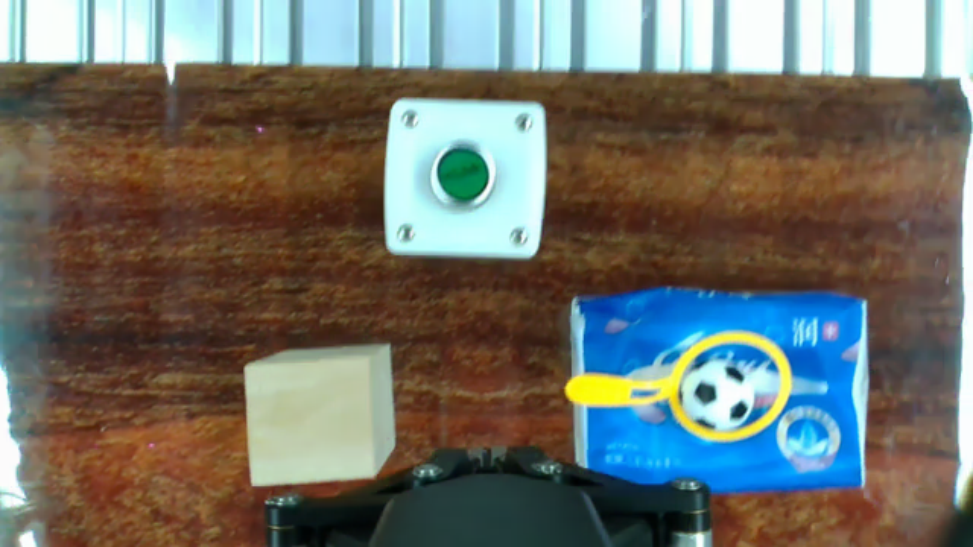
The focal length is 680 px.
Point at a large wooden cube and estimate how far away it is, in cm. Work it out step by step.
Pixel: (318, 414)
Endpoints: (247, 419), (393, 410)
Size in pixels = √((393 − 247)² + (419 − 410)²) = 146 px
Physical size ≈ 7.2 cm
Depth = focal length × physical size ÷ size in pixels = 680 × 7.2 ÷ 146 = 33.5 cm
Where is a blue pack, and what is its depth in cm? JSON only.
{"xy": [805, 342], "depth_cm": 30.9}
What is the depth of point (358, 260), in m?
0.391
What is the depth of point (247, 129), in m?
0.387
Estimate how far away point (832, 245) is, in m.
0.387
